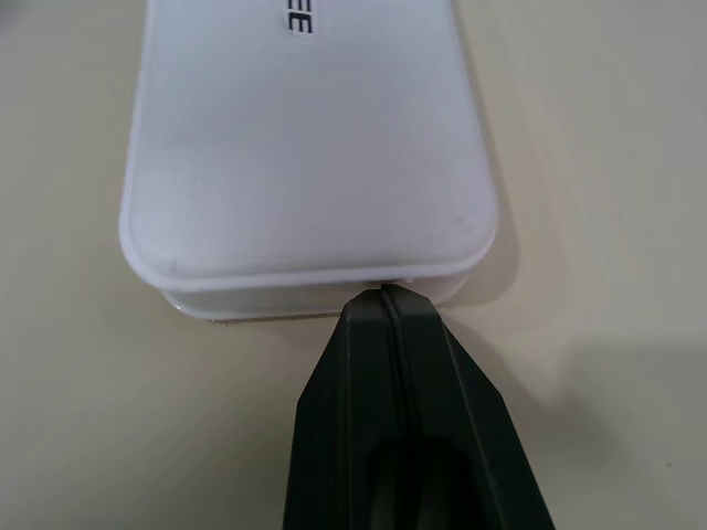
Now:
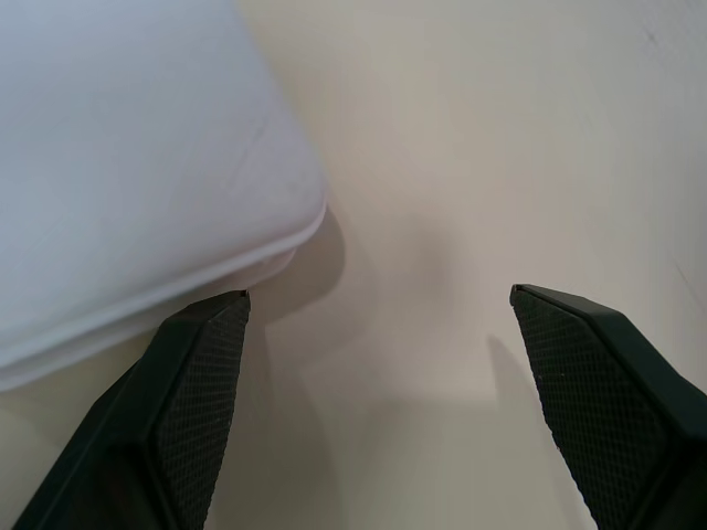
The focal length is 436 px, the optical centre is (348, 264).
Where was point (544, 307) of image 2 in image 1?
on the gripper
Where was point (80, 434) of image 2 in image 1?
on the gripper
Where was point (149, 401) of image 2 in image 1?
on the gripper
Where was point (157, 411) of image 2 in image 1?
on the gripper
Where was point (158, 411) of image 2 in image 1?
on the gripper
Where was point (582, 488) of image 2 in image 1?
on the gripper
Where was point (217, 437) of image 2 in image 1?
on the gripper
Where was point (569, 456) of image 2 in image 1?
on the gripper
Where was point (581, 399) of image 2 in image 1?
on the gripper
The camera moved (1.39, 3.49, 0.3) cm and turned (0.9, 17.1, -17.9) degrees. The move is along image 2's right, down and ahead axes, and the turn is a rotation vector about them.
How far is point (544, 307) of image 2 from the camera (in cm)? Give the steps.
Same point in image 1: it moves with the camera, so can't triangulate
Depth ≈ 8.8 cm
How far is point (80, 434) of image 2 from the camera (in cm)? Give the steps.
Same point in image 1: it moves with the camera, so can't triangulate
Depth ≈ 5.8 cm
